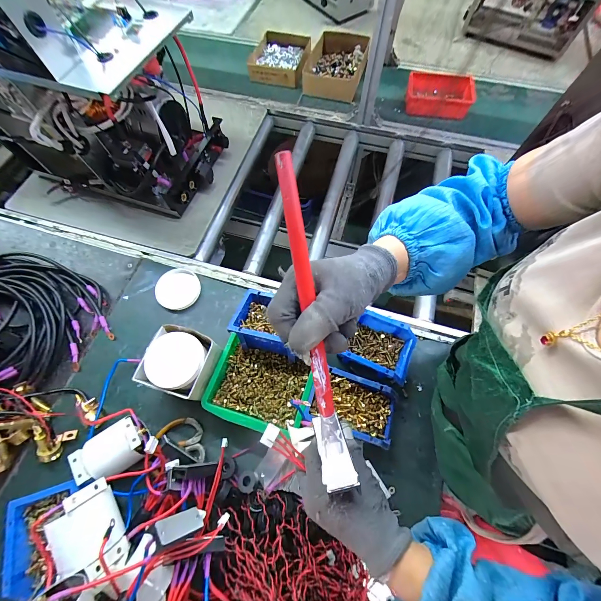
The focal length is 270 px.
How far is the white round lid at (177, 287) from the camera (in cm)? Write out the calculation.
Opposite edges: (154, 289), (201, 289)
True size parallel to the image plane ≈ 10.9 cm
Size in the image = 201 − 154 = 47 px
Distance = focal length × true size / size in the image = 270 × 10.9 / 47 = 62.6 cm
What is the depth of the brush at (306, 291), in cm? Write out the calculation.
Opposite edges: (276, 152), (346, 490)
True size parallel to the image plane ≈ 28.6 cm
Size in the image = √((346 − 276)² + (490 − 152)²) = 345 px
Distance = focal length × true size / size in the image = 270 × 28.6 / 345 = 22.4 cm
